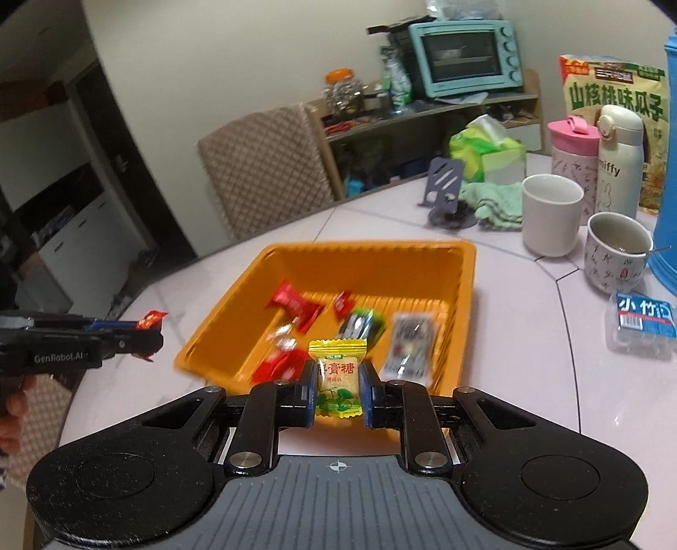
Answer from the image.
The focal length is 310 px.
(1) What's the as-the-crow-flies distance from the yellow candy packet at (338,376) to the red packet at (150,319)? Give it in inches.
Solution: 7.0 in.
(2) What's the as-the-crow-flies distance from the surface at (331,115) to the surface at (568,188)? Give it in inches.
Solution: 38.8 in.
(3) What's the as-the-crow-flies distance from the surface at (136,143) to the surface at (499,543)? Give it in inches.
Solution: 62.5 in.
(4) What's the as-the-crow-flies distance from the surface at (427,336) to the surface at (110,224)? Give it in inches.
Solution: 122.2 in.
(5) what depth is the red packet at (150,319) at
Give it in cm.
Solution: 22.3 cm.
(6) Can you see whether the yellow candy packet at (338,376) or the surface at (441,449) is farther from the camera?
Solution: The yellow candy packet at (338,376).
